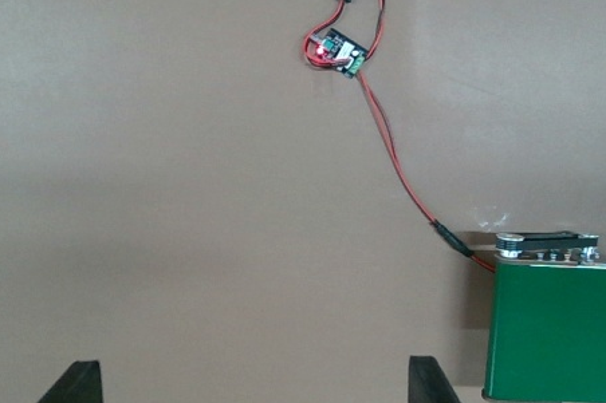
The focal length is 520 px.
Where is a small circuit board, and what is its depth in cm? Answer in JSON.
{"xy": [338, 48], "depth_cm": 56.4}
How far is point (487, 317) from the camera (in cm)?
61.0
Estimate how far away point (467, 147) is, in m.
0.59
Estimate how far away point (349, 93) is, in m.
0.58
